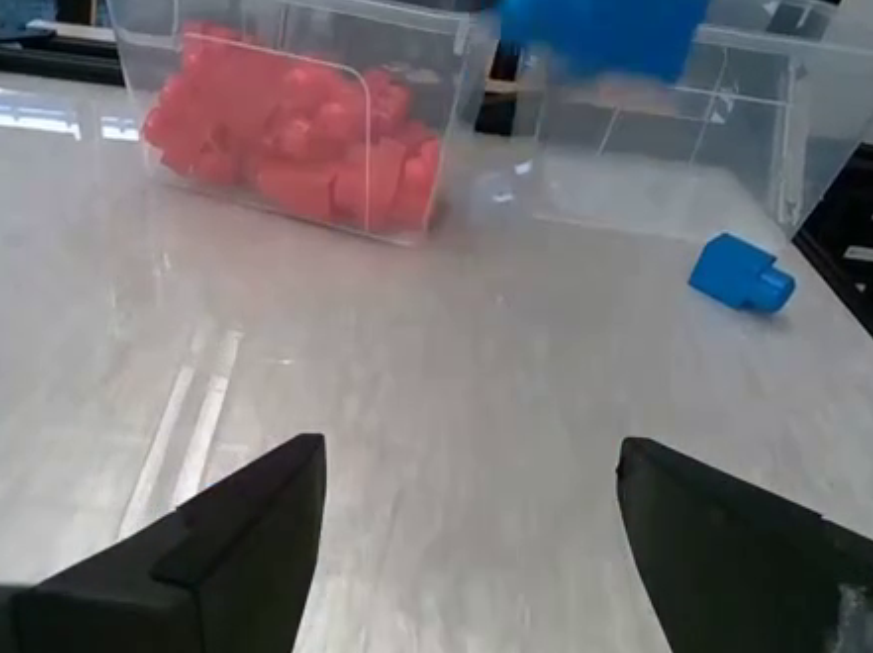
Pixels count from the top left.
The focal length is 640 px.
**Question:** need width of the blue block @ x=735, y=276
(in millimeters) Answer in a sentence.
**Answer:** The estimated width of the blue block @ x=735, y=276 is 41 millimeters.

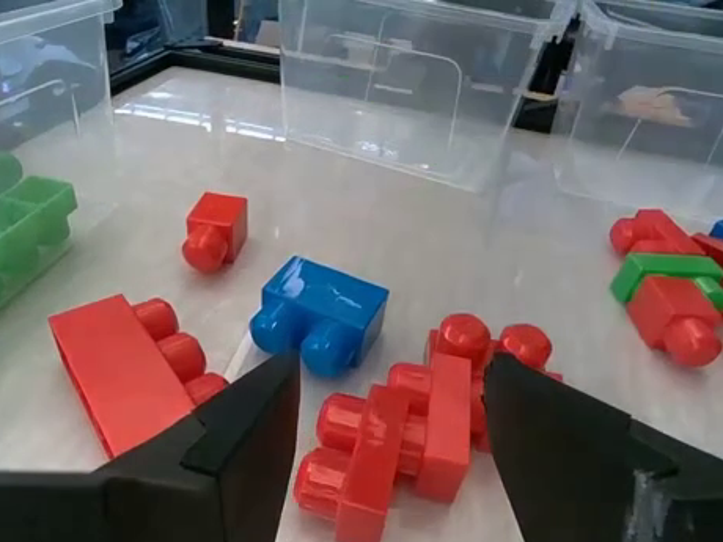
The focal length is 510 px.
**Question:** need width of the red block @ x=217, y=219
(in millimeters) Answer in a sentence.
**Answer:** The estimated width of the red block @ x=217, y=219 is 39 millimeters.

